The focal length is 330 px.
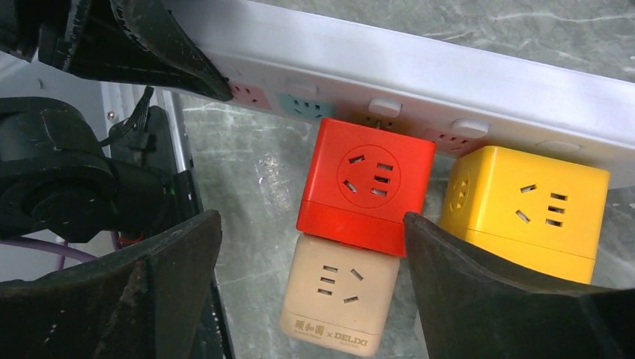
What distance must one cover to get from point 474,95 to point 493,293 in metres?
0.095

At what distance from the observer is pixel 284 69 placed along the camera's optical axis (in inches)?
5.82

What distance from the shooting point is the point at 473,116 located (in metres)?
0.142

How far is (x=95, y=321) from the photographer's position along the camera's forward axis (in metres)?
0.069

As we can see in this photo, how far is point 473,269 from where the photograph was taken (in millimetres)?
81

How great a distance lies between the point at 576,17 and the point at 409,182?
22.9 cm

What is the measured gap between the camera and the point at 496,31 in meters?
0.272

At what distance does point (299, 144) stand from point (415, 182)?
161mm

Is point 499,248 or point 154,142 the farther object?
point 154,142

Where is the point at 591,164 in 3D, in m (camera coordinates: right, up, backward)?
(0.129, 0.007, -0.155)

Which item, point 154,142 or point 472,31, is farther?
point 154,142

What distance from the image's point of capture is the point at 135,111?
34.4 centimetres

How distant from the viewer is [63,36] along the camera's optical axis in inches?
4.67

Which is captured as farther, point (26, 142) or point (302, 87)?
point (26, 142)

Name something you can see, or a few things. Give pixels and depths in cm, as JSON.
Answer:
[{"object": "white plastic power strip", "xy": [449, 71], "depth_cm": 13.9}, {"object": "red cube adapter", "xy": [367, 183], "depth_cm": 15.9}, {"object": "yellow cube adapter", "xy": [527, 210], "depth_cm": 15.3}, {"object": "beige cube adapter", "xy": [340, 295], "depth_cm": 17.0}]

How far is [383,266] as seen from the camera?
16.9 cm

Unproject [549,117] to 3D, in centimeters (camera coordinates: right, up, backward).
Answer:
(9.5, 2.5, -13.6)

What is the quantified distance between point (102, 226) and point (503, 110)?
0.924 feet
